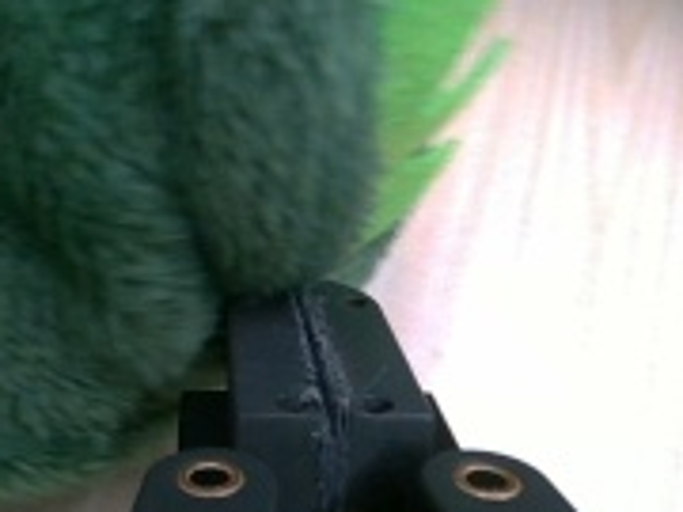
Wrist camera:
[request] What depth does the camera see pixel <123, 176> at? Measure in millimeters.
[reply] Somewhere near 95 mm.
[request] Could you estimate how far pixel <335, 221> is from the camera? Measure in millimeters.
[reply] About 89 mm from the camera.
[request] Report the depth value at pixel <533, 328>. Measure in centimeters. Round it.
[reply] Roughly 16 cm from the viewpoint.
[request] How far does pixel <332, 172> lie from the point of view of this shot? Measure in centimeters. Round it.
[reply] It's about 9 cm away.
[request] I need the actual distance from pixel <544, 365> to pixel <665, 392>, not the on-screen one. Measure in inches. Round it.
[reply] Approximately 1 in.
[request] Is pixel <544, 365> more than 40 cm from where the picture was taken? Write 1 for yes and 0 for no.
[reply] 0
